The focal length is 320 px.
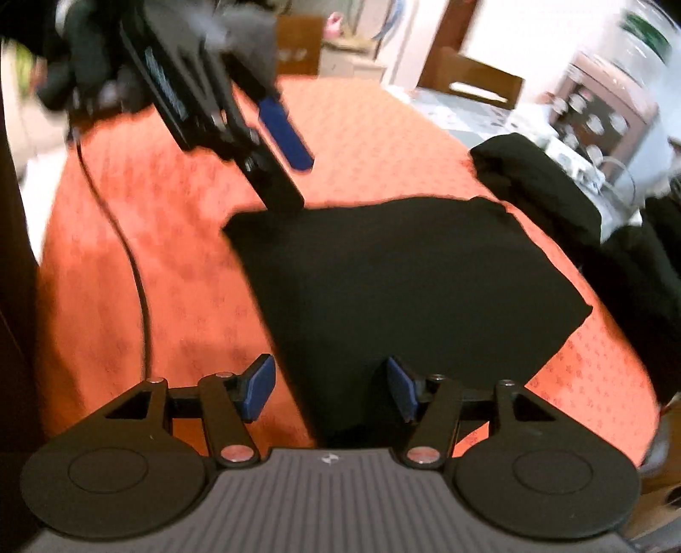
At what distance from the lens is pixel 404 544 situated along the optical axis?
3.3 cm

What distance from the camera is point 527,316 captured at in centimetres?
22.0

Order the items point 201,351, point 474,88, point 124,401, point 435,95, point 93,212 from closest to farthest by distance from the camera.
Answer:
point 124,401 < point 201,351 < point 93,212 < point 435,95 < point 474,88

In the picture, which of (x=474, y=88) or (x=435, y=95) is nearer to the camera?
(x=435, y=95)

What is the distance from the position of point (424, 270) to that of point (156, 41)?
19.9 centimetres

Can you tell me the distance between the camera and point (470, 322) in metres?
0.19

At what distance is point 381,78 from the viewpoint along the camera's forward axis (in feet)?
8.13

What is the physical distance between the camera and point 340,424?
0.14 meters

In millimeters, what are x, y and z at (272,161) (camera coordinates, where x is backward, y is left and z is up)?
(-144, 29, 61)

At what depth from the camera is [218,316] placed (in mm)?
207

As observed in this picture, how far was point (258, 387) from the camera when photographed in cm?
10.6

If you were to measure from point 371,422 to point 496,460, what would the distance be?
0.10 m

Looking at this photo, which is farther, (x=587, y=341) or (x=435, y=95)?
(x=435, y=95)

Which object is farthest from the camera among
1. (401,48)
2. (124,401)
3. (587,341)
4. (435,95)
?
(401,48)

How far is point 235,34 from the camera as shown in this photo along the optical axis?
0.43 m

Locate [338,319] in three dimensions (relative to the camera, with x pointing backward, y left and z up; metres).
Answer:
(-0.175, -0.003, -0.018)

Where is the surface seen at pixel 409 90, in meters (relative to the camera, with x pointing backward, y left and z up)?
(-0.598, -0.172, 0.443)

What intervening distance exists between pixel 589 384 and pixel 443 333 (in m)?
0.22

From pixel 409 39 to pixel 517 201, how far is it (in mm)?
2728

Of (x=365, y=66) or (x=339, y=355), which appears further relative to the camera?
(x=365, y=66)

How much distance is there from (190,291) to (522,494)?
223 mm

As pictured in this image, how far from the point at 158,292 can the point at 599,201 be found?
0.91m

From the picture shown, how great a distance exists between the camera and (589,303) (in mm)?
310
